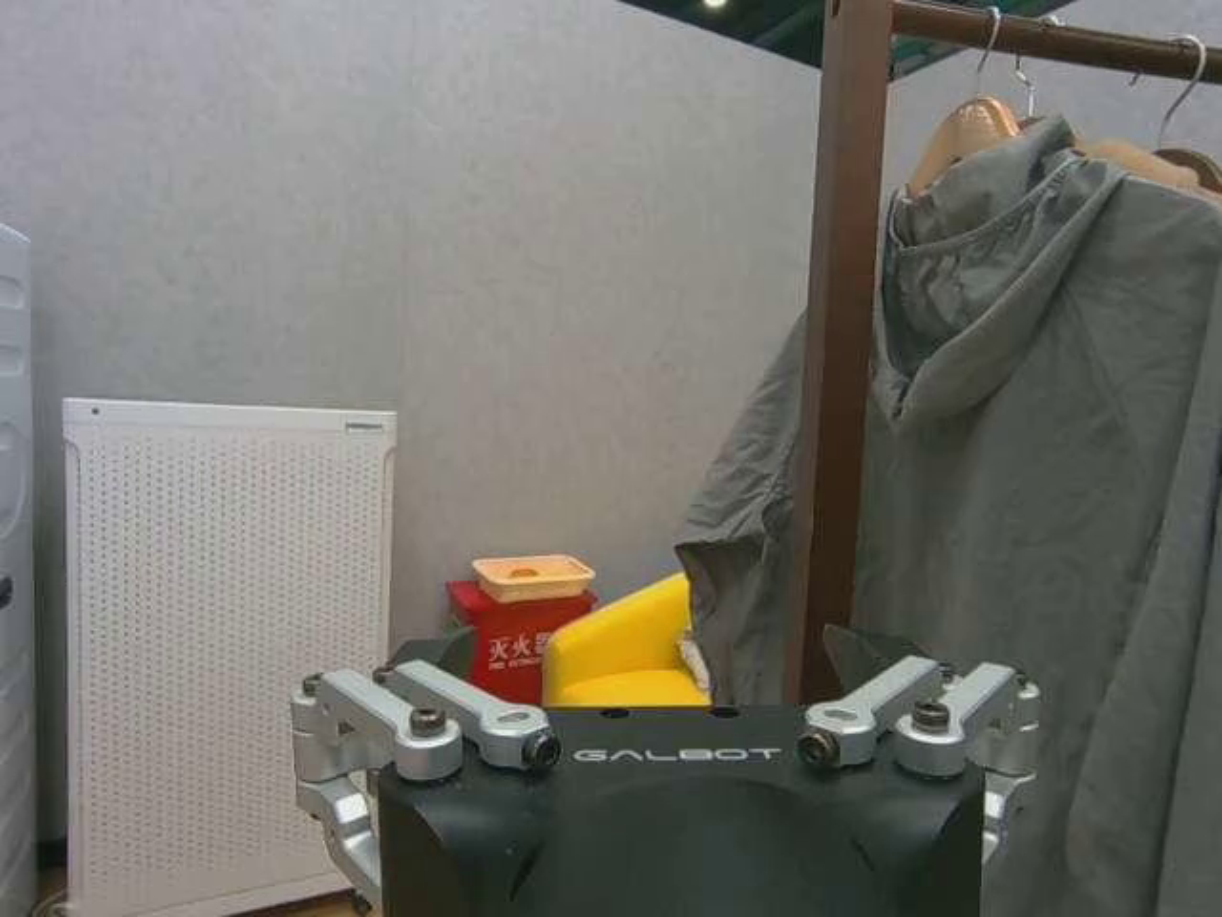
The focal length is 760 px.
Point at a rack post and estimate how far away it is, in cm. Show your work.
Location: (854, 163)
Edges: (807, 349), (870, 353)
Apparent size = sqrt((870 - 807)^2 + (353 - 349)^2) = 63 px
Physical size ≈ 4.5 cm
Distance = focal length * physical size / apparent size = 760 * 4.5 / 63 = 54.3 cm
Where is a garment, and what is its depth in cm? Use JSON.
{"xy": [1045, 428], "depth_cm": 45.1}
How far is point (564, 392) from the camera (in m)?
2.105
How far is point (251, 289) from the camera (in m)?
1.717
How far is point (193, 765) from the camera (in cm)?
141.9
